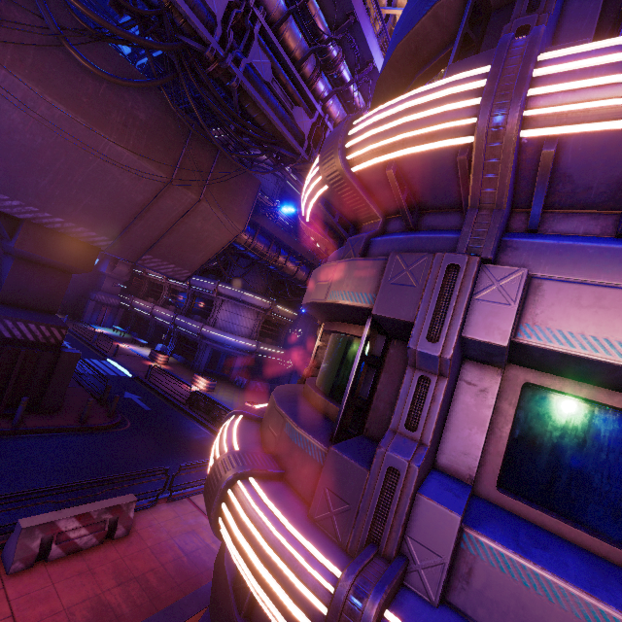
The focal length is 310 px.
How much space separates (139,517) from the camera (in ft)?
29.9

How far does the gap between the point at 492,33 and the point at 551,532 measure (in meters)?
5.87

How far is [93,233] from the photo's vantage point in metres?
13.5

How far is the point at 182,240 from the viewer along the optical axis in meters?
15.4

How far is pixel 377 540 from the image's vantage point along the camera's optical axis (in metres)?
2.81

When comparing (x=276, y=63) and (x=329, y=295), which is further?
(x=276, y=63)

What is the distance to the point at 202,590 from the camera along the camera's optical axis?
7.43m

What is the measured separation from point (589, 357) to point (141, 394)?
22.5m

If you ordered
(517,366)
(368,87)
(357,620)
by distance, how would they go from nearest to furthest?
1. (357,620)
2. (517,366)
3. (368,87)

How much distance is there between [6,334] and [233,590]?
13897 mm

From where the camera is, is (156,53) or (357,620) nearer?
(357,620)

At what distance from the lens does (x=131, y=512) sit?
8406 mm

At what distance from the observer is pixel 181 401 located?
66.3 ft

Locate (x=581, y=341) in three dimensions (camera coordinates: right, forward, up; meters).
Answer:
(2.28, 2.62, -0.26)

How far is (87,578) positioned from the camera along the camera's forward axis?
6824 mm

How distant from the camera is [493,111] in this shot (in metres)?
2.66

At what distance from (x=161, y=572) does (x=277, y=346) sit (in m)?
28.2

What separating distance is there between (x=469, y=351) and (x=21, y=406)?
605 inches

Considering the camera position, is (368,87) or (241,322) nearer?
(368,87)

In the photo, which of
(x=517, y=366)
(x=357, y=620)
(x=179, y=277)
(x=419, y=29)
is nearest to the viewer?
(x=357, y=620)

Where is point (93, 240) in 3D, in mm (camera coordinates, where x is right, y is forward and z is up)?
(-9582, 13719, 3108)

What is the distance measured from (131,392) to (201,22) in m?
19.2

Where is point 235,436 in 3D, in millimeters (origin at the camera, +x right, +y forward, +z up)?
(-1147, 4734, -1916)
